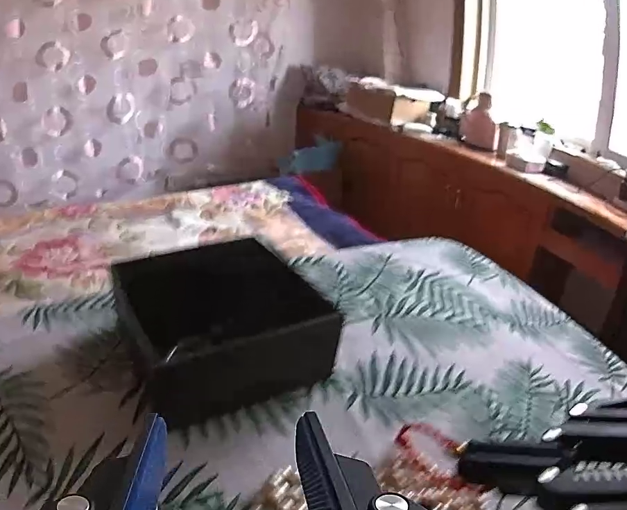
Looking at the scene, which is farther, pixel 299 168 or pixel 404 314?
pixel 299 168

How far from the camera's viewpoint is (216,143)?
214.1cm

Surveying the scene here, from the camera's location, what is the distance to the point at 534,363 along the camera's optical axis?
344mm

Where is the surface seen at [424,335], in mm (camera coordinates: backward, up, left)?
(-360, -67, -98)

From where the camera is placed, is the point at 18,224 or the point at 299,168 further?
the point at 299,168

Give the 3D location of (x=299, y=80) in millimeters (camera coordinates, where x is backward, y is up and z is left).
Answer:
(-2262, 978, 46)

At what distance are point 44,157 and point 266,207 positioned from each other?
3.828 feet

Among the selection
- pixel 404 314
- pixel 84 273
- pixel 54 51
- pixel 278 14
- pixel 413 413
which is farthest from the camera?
pixel 278 14

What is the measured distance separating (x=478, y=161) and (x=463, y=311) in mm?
1208

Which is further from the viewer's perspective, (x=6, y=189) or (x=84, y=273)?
(x=6, y=189)

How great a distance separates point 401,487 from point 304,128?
7.381ft

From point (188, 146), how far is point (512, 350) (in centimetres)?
200.6

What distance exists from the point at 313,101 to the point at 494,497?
2291 mm

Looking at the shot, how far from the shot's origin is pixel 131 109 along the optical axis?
72.66 inches

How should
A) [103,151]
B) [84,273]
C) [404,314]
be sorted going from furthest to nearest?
[103,151]
[84,273]
[404,314]

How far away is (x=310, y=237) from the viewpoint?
123.4cm

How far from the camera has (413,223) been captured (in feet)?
5.80

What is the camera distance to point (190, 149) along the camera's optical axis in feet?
6.84

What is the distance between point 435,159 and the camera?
1.62 meters

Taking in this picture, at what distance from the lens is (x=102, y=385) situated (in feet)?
0.84

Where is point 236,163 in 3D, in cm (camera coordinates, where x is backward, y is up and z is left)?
(-224.3, 49.9, 40.1)

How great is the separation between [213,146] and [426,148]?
3.574 ft

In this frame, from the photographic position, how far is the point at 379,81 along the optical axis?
76.71 inches
